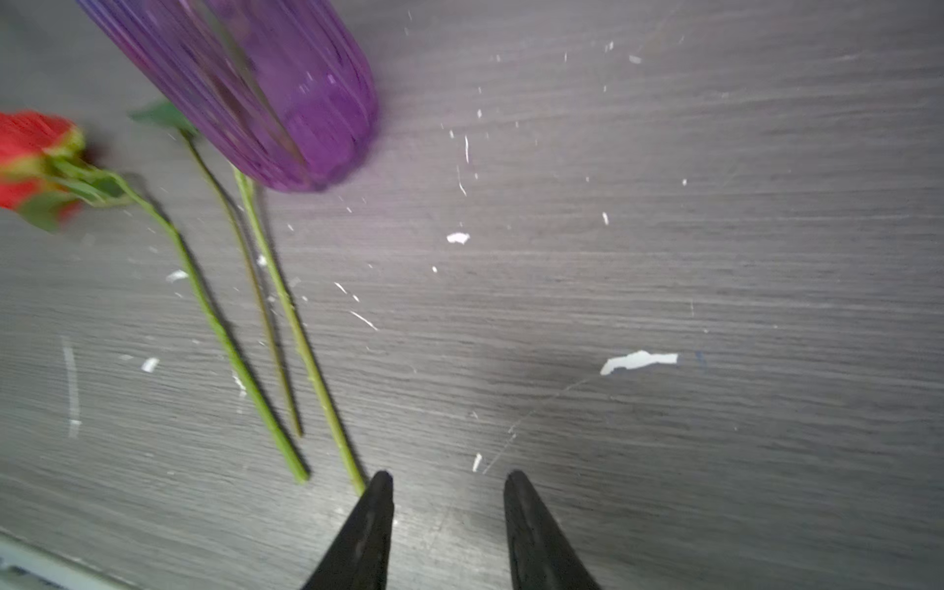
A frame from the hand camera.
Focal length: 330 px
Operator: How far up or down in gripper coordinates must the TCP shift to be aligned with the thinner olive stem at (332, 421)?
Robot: 5.5 cm down
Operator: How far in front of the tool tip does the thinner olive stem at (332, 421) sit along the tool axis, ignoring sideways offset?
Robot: 7.7 cm
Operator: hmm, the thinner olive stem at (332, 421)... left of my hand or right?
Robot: left
